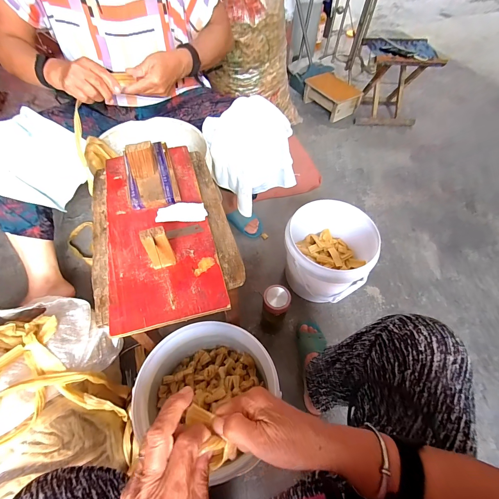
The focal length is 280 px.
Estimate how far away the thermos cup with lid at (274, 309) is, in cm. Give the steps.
Endpoints: (278, 284), (273, 334)
Real size ~ 13.7 cm
Apparent size = sqrt((278 - 273)**2 + (334 - 284)**2) = 50 px
Distance from the camera = focal length * real size / apparent size = 280 * 13.7 / 50 = 76.7 cm
